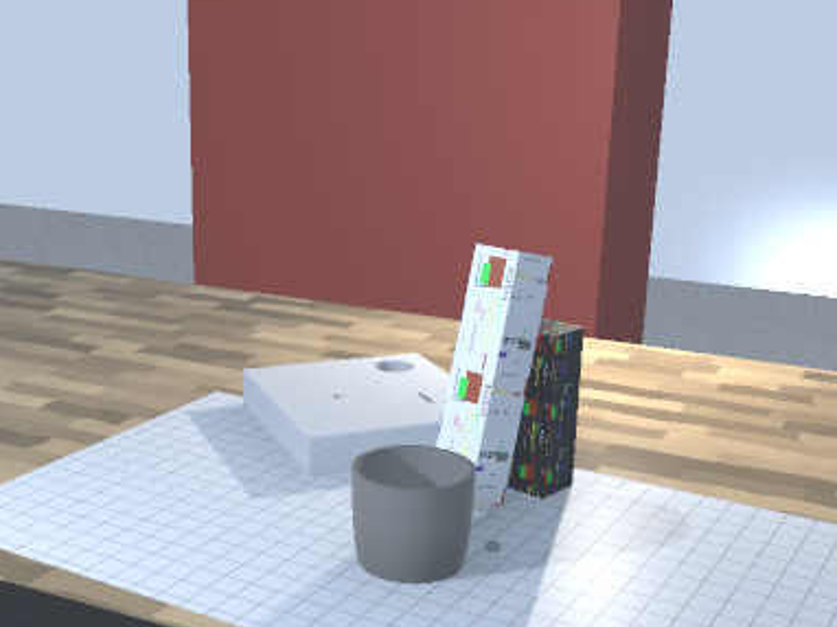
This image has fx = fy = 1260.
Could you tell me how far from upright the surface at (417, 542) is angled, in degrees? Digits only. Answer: 4
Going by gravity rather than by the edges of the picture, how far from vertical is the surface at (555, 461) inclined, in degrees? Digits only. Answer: 0
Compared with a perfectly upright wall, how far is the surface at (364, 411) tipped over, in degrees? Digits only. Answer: 90
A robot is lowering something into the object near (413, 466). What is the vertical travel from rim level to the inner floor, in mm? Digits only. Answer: 66
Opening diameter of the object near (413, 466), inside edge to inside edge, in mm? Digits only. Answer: 80
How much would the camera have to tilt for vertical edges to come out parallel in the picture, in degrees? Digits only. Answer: 15
